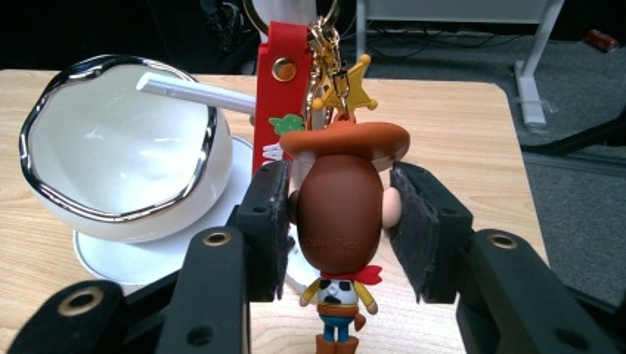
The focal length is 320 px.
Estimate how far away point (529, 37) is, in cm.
166.4
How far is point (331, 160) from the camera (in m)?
0.084
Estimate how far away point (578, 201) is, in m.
0.965
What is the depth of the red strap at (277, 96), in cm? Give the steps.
Physical span ≈ 1.6 cm
Opposite edges: (257, 96), (302, 98)
Span in the image = √((302 - 257)² + (98 - 96)²) = 45 px
Depth = focal length × physical span / span in the image = 320 × 1.6 / 45 = 11.4 cm
